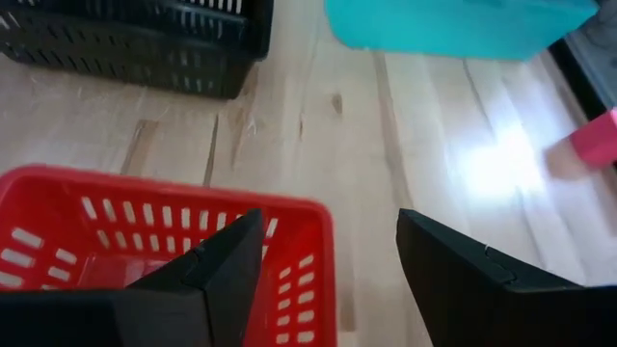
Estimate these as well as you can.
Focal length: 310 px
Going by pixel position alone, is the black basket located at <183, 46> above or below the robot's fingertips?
above
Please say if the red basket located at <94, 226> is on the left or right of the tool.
left
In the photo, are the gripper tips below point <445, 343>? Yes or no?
no
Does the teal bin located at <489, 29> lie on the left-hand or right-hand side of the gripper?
right
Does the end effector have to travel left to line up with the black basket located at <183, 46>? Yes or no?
yes
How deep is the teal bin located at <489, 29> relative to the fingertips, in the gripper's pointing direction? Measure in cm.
21.7
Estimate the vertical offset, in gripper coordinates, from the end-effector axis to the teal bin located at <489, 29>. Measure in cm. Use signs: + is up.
7.8
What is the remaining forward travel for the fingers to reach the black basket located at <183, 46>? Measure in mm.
76
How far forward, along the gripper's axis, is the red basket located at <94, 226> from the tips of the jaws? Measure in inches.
0.6
